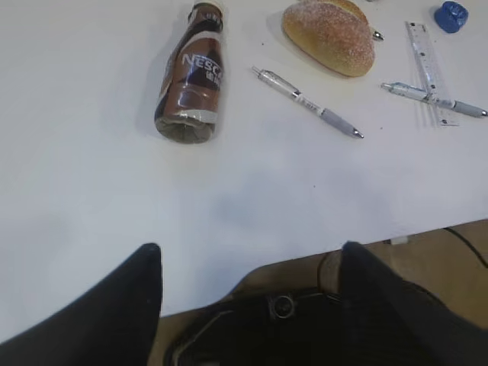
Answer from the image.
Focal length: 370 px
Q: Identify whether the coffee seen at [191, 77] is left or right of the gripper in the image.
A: Left, judging by the image.
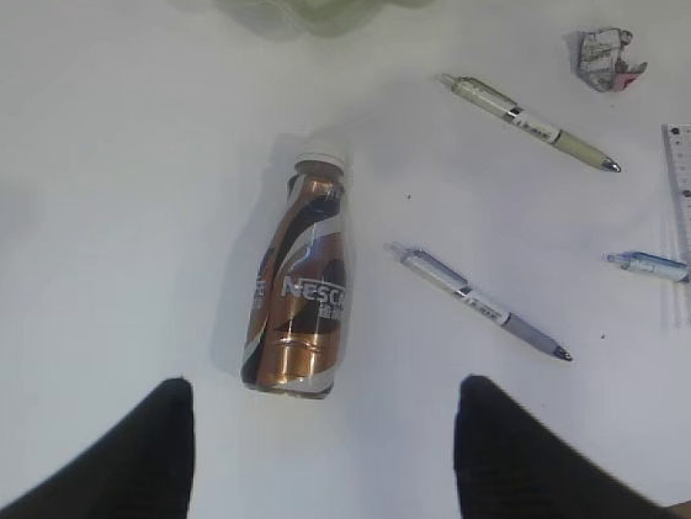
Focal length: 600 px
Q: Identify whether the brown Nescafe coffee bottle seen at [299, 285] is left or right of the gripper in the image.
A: Left, judging by the image.
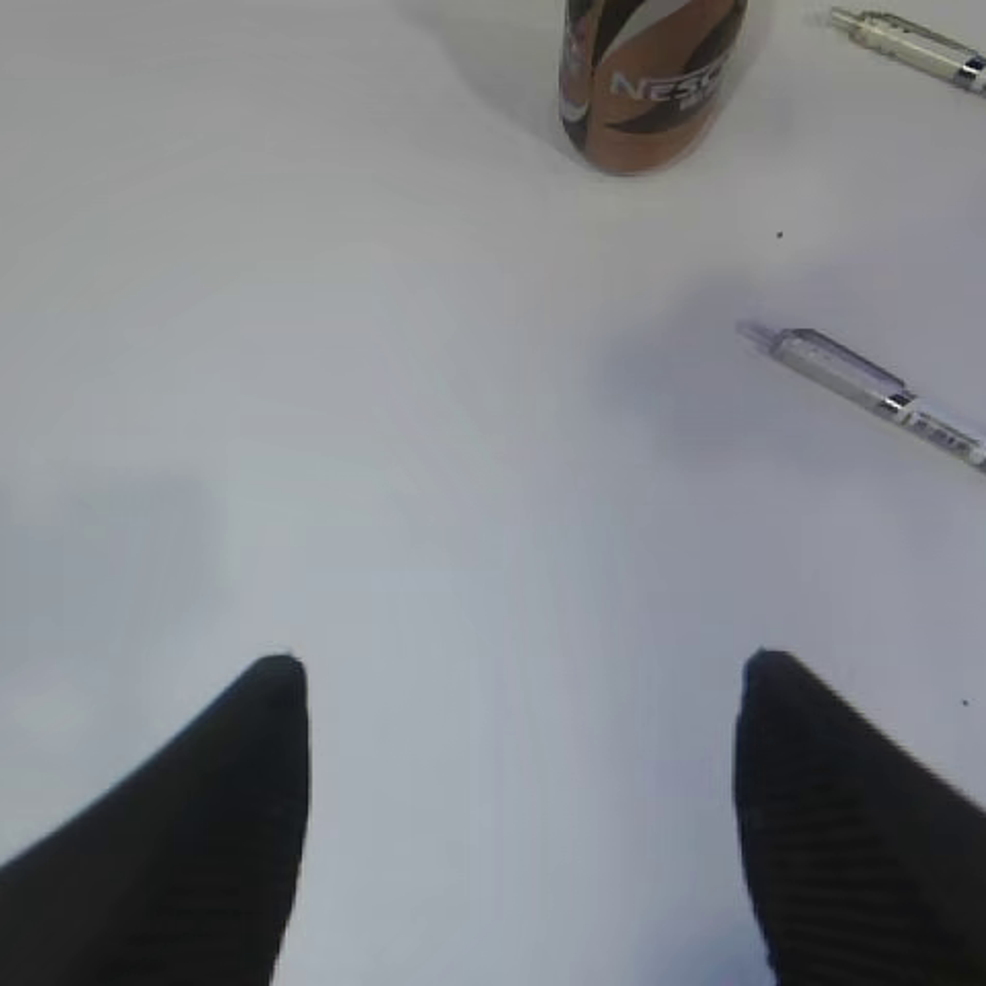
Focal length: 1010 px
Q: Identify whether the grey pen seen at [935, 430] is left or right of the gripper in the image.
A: Right, judging by the image.
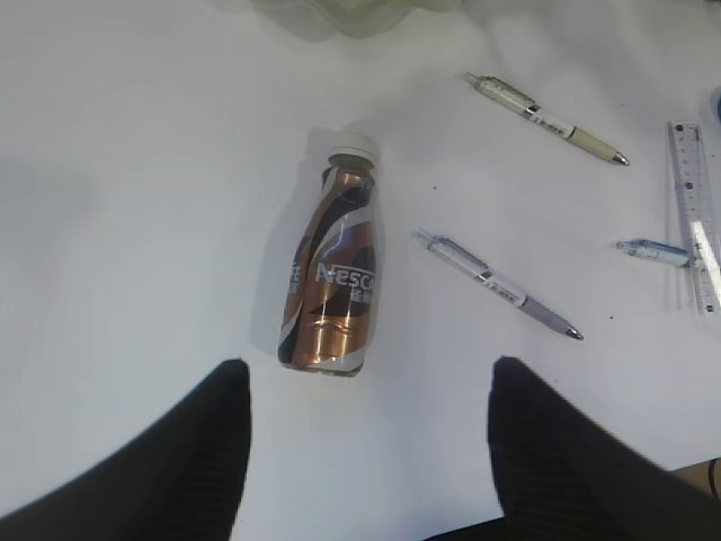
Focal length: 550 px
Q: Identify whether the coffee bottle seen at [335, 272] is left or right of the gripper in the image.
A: Left, judging by the image.
